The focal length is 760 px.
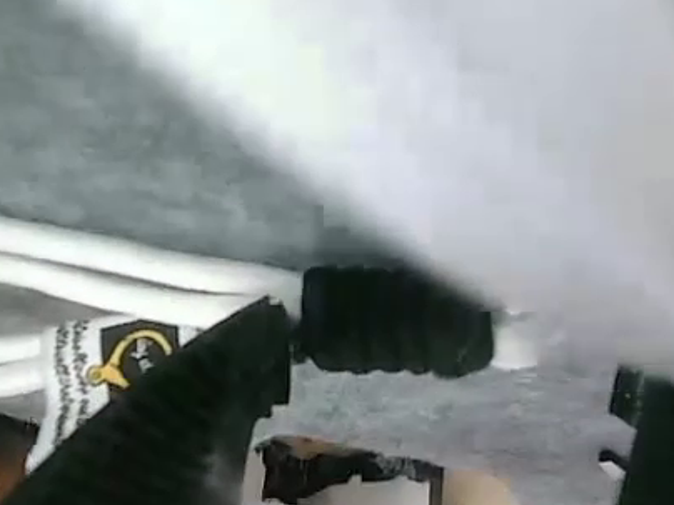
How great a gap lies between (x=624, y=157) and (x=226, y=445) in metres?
0.07

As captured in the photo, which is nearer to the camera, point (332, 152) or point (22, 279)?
point (332, 152)

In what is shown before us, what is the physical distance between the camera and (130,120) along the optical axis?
0.349 feet

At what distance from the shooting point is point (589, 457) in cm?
19.0

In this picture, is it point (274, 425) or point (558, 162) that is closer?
point (558, 162)

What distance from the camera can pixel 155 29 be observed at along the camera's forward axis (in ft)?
0.30

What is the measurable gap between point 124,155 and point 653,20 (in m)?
0.07

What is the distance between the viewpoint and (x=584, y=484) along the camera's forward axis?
0.678 feet

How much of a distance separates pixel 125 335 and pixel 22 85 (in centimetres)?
6.0

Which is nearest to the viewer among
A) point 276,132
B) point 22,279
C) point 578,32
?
point 578,32

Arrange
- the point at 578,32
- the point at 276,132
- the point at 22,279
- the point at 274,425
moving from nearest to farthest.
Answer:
the point at 578,32 → the point at 276,132 → the point at 22,279 → the point at 274,425

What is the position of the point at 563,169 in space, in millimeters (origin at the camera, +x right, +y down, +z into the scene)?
(31, -11, 103)

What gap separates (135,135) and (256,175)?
18 millimetres

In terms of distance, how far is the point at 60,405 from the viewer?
153 millimetres

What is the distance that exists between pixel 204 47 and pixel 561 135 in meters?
0.05

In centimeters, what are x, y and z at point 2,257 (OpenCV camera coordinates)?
(-6.1, 0.1, 13.9)

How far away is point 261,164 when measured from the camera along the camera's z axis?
11.1 cm

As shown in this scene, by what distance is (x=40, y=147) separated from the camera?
115 millimetres

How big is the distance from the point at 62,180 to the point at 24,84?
22mm

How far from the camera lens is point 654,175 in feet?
0.33

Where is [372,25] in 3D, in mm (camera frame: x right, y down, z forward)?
(4, -27, 88)

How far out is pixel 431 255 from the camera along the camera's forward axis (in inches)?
4.90
